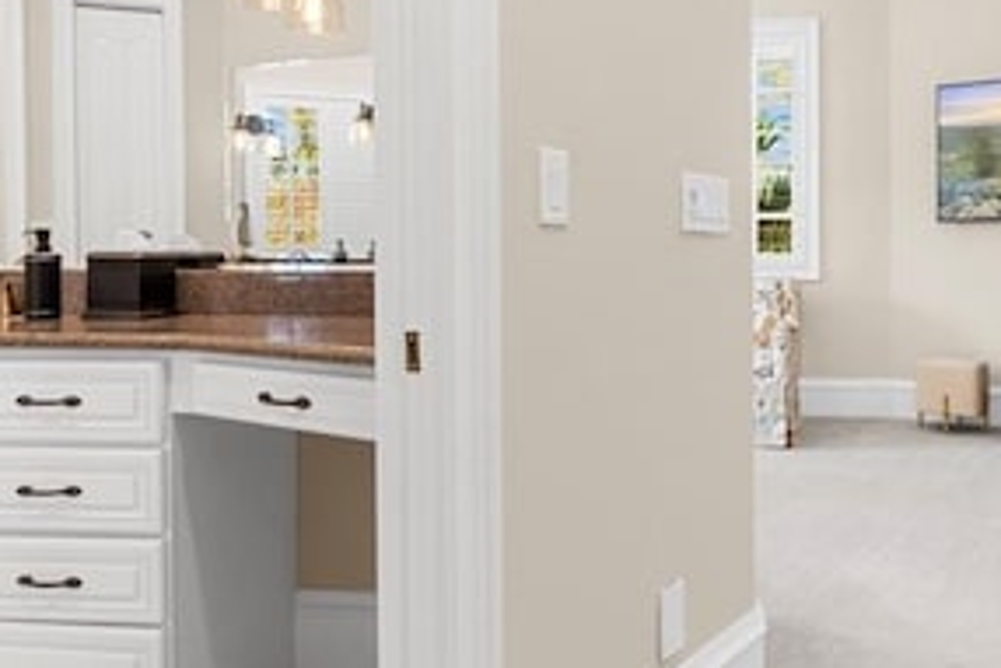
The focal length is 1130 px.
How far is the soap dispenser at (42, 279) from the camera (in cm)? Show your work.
Edges: (42, 226), (42, 321)
Actual span ≈ 22.2 cm
Apparent span = 321 − 226 = 95 px
Distance from the camera = focal length × actual span ÷ apparent span = 1130 × 22.2 ÷ 95 = 264.1 cm
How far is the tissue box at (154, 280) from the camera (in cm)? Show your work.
Edges: (86, 263), (222, 263)
Actual span ≈ 31.4 cm
Apparent span = 222 − 86 = 136 px
Distance from the camera = focal length × actual span ÷ apparent span = 1130 × 31.4 ÷ 136 = 260.9 cm
